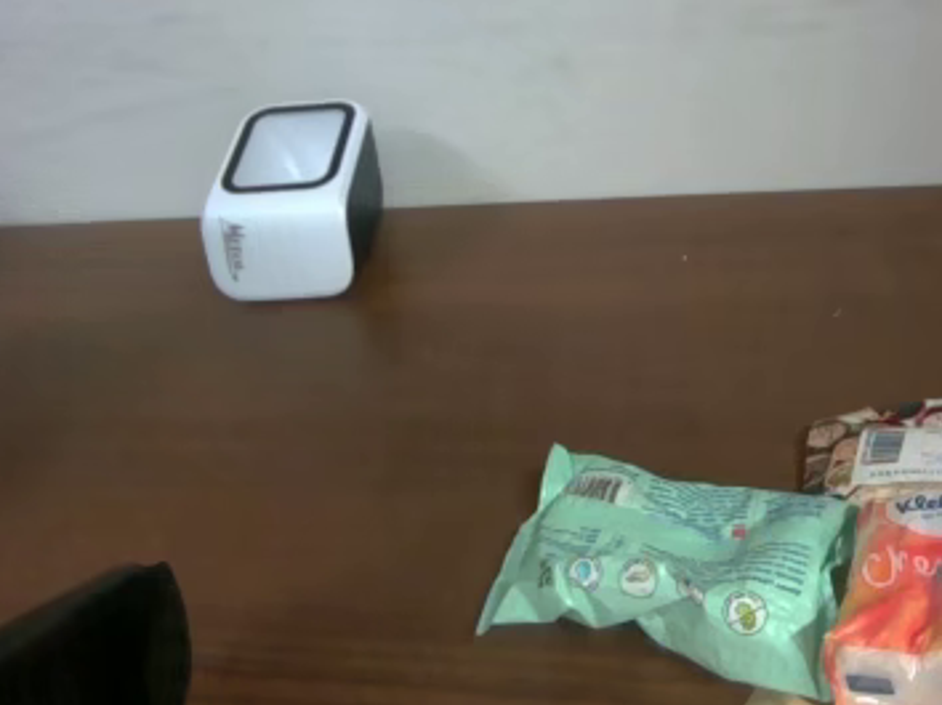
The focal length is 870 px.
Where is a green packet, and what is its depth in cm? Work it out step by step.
Location: (698, 560)
Opposite edges: (515, 539), (834, 600)
Span in pixels = √((834 − 515)² + (600 − 539)²) = 325 px
Actual span ≈ 10.7 cm
Depth = focal length × actual span ÷ span in pixels = 870 × 10.7 ÷ 325 = 28.6 cm
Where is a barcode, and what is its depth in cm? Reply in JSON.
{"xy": [592, 488], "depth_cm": 30.6}
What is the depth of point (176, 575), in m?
0.335
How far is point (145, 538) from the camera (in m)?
0.354
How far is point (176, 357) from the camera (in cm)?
47.7
